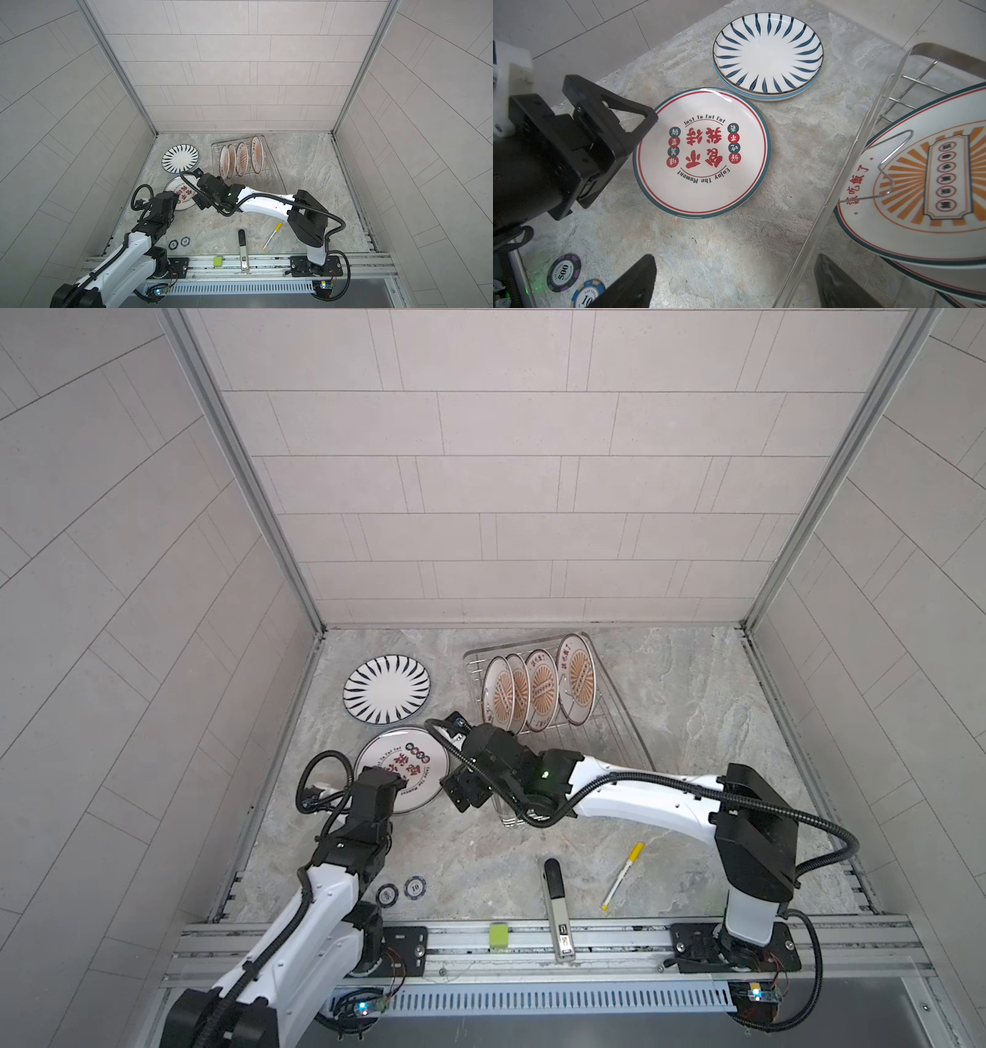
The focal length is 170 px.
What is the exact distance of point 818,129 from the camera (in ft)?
0.95

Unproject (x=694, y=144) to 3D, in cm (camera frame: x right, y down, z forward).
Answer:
(-5.7, -3.2, 27.2)

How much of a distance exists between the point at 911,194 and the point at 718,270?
218mm

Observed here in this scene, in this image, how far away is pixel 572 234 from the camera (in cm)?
24.2

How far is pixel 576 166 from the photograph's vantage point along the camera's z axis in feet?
0.39

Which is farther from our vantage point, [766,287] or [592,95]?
[766,287]

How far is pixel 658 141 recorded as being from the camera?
269 mm

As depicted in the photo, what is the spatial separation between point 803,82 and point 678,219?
29.3 centimetres

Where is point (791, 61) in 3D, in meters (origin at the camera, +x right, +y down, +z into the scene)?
(0.115, -0.181, 0.323)

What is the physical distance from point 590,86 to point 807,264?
0.939ft

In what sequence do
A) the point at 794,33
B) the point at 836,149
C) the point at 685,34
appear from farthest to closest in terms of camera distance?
1. the point at 685,34
2. the point at 794,33
3. the point at 836,149

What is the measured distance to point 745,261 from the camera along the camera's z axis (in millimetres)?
222

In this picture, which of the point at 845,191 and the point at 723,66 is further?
the point at 723,66

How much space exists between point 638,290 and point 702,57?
1.276 ft

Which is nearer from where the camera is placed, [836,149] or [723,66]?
[836,149]

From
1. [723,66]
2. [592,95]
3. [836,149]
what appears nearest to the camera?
[592,95]

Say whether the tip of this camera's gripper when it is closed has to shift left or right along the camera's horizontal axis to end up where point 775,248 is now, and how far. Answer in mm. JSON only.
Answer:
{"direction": "right", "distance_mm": 61}

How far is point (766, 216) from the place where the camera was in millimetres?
241

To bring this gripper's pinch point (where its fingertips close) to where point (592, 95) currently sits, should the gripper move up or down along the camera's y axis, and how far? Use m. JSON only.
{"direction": "up", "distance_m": 0.103}

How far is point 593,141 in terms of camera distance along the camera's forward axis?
13.4cm

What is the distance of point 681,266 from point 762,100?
0.28 m

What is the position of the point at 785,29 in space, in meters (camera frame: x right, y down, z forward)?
(0.113, -0.262, 0.355)

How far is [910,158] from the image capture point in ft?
0.61

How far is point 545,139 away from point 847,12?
59.7 cm

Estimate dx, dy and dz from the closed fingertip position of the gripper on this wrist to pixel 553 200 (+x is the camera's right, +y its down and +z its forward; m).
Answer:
(-0.135, -0.026, 0.039)

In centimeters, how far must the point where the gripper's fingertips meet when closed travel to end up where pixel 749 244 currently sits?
14.5

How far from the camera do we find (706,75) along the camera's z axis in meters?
0.34
